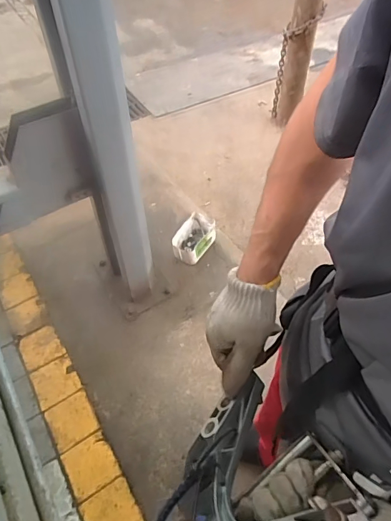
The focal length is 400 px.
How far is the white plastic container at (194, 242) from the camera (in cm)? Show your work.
Edges: (209, 218), (178, 260)
Actual span ≈ 23.0 cm
Apparent span = √((209 − 178)² + (260 − 218)²) = 52 px
Distance from the camera = focal length × actual span ÷ apparent span = 400 × 23.0 ÷ 52 = 176.9 cm
